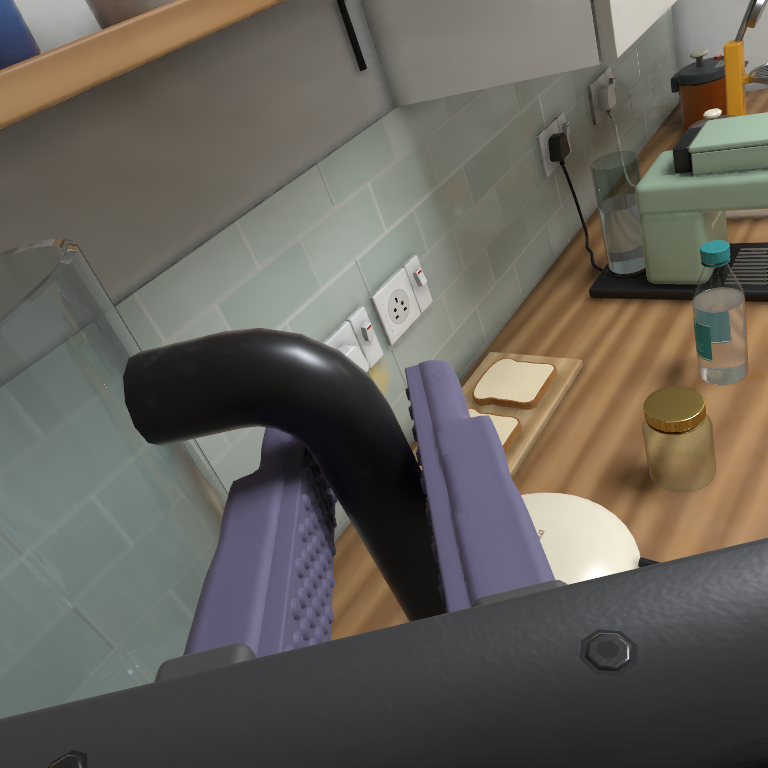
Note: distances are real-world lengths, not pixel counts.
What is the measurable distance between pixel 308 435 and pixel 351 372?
14 mm

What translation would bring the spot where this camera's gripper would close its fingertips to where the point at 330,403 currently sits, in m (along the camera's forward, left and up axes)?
(-0.040, 0.006, 0.004)

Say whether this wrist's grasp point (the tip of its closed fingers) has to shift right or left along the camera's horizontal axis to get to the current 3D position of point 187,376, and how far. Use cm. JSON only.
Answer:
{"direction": "left", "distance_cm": 3.0}

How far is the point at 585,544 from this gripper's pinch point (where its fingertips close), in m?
0.554

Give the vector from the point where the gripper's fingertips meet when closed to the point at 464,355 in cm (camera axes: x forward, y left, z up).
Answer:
(96.9, -14.2, 5.6)

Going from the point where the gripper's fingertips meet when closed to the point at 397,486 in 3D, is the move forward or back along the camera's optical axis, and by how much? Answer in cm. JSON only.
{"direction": "back", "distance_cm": 2.9}

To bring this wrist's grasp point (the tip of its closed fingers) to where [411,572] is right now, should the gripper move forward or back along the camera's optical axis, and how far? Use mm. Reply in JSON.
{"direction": "back", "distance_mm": 19}

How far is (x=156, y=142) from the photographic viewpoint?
2.152 feet

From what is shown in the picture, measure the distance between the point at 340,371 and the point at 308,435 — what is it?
0.013m

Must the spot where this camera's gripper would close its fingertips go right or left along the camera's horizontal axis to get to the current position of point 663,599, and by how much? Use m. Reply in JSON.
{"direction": "right", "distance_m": 0.029}

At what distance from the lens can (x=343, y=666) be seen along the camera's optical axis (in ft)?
0.203

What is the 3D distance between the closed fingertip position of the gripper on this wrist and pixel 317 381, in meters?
0.042

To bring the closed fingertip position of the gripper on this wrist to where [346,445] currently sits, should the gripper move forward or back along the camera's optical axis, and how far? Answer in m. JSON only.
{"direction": "back", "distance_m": 0.036}

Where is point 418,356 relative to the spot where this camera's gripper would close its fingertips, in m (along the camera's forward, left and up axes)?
(0.867, -0.057, 0.050)

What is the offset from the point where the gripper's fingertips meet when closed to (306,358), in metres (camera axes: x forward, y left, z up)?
(-0.039, 0.010, 0.012)

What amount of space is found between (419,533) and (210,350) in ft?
0.177

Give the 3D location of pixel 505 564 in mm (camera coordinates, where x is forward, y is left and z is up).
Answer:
(85, -16, -23)

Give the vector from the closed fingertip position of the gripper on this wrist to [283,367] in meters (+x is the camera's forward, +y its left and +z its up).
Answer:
(-0.041, 0.014, 0.010)

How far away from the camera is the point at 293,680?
0.204ft

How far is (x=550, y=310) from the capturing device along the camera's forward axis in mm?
1204
